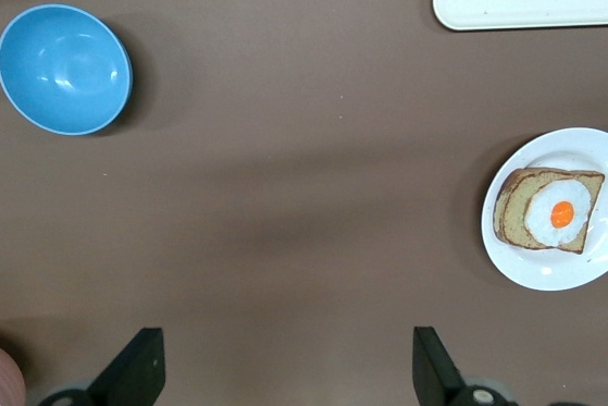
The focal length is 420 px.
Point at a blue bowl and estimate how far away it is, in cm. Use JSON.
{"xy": [63, 63], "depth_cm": 47.8}
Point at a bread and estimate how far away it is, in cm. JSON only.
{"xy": [524, 183], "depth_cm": 52.3}
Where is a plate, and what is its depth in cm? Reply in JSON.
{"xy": [570, 149], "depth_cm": 53.3}
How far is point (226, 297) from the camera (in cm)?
57.5
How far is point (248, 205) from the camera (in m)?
0.545
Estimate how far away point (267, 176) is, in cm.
53.8
